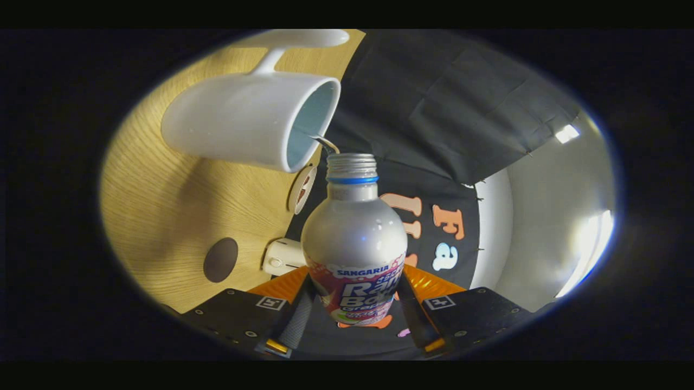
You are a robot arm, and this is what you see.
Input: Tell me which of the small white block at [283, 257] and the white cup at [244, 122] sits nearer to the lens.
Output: the white cup
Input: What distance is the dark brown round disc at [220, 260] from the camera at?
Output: about 19.7 centimeters
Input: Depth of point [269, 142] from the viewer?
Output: about 8.0 centimeters
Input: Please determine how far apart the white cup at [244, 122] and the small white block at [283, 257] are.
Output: about 43.5 centimeters
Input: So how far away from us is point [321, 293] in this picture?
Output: about 10.7 centimeters
